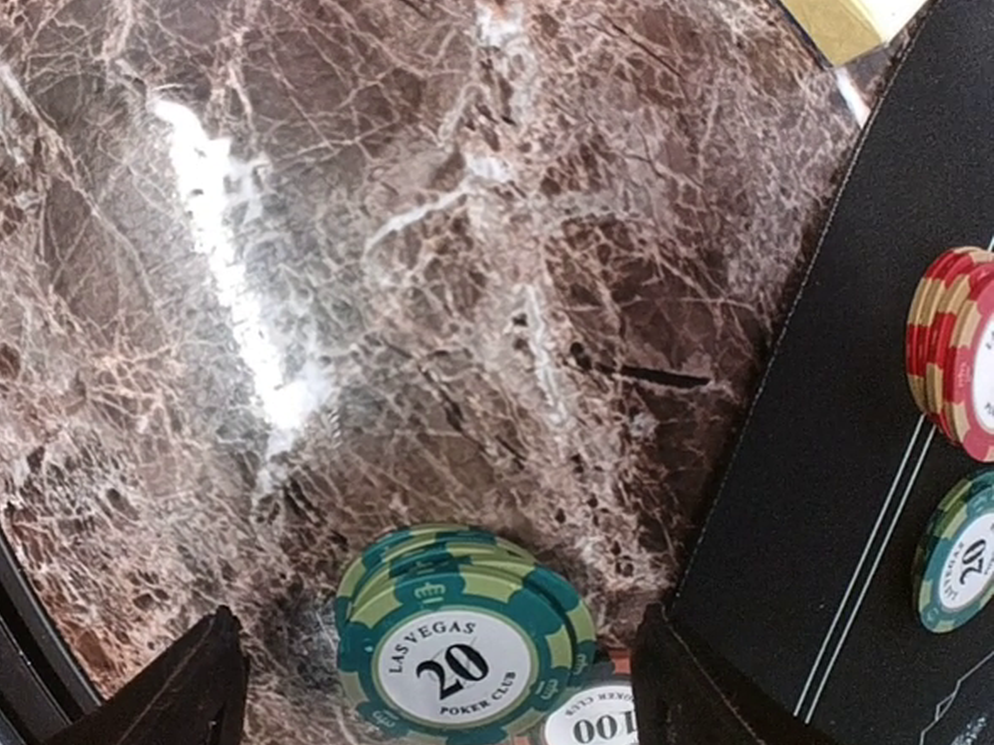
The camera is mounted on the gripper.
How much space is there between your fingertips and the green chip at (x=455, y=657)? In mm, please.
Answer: 10 millimeters
